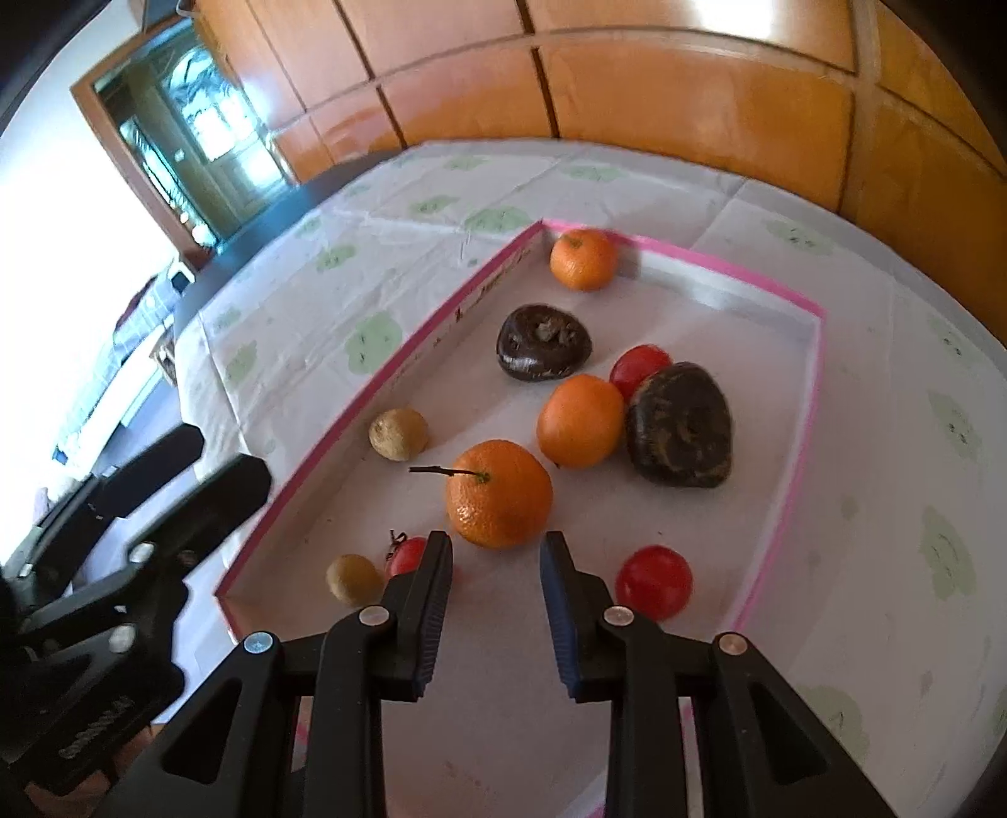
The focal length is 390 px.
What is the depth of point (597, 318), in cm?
20.6
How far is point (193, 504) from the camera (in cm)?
8.3
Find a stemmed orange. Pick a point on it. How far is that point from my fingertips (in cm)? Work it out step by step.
Where the fingertips would meet: pixel (498, 545), depth ≈ 12.9 cm
Stemmed orange: pixel (500, 493), depth ≈ 13.3 cm
Forward = object depth − fingertip depth = 13.3 − 12.9 = 0.4 cm
Right of the fingertips ≈ 0.1 cm
Down from the fingertips ≈ -1.8 cm
Straight-line distance = √(forward² + right² + down²) = √(0.4² + 0.1² + (-1.8)²) = 1.8 cm
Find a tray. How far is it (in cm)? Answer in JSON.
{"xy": [807, 401], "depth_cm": 12.7}
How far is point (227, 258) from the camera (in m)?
0.563
